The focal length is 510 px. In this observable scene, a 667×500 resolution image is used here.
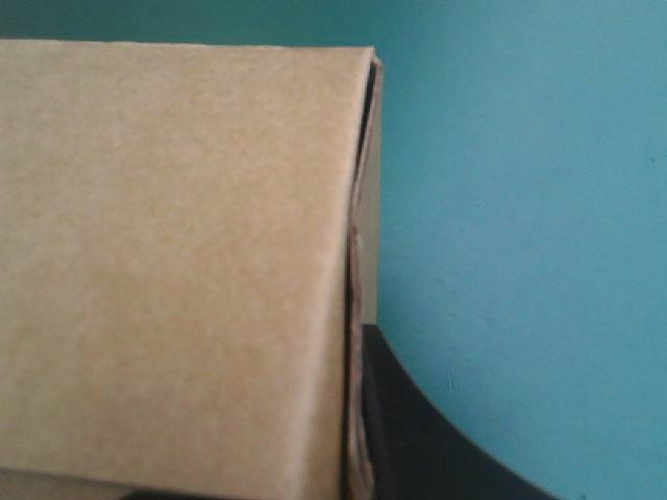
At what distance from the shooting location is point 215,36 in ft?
1.116

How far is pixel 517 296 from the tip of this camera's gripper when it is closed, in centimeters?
17.2

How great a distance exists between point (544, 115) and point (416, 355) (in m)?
0.151

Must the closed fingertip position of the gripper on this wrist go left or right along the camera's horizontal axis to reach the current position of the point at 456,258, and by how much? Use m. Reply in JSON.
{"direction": "right", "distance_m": 0.065}

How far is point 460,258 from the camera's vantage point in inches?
10.86

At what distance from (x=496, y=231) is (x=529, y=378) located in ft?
0.249

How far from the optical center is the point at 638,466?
9.41 inches

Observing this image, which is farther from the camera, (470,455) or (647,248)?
(647,248)

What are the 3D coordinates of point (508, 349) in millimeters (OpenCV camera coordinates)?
(88, 62, 260)

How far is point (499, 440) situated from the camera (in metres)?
0.250

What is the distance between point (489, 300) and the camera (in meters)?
0.268

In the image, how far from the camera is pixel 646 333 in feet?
0.830

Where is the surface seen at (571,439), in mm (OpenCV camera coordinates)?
(113, 101, 246)

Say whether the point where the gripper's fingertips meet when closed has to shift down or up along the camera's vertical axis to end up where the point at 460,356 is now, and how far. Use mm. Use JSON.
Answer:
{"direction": "down", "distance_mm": 35}

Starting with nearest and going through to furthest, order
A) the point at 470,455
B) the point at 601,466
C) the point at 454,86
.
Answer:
1. the point at 470,455
2. the point at 601,466
3. the point at 454,86

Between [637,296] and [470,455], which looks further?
[637,296]

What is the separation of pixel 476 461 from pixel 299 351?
1.11 inches

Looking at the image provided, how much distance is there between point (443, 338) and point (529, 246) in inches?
2.62

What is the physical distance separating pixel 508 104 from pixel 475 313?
0.120 metres

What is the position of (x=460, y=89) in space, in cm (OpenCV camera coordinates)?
(7.5, -8.0, 30.3)

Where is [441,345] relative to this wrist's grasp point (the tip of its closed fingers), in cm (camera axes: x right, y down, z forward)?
(5.5, 2.9, 14.3)

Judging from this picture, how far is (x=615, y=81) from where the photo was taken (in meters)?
0.288

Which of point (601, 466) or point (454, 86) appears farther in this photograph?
point (454, 86)

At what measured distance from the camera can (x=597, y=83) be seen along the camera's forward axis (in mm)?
290

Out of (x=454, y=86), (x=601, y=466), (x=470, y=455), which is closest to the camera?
(x=470, y=455)

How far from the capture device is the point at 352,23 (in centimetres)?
32.6

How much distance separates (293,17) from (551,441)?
0.285 m
